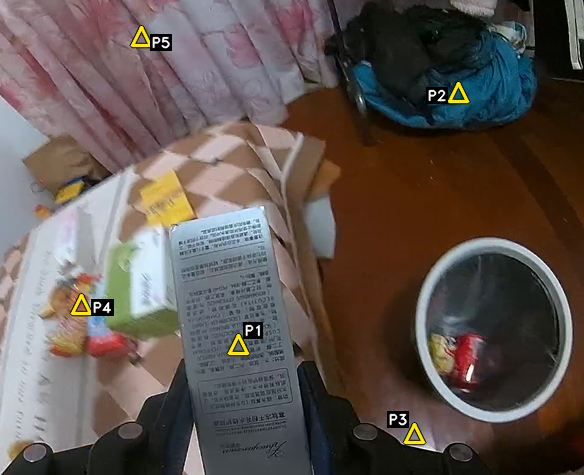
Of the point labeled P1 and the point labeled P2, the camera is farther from the point labeled P2.
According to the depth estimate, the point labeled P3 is 52.9 cm from the camera.
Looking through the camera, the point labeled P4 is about 32.0 cm away.
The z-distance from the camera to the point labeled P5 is 76.9 cm.
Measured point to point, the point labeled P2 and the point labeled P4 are 94.9 cm apart.
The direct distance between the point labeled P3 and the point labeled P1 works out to 61.6 cm.
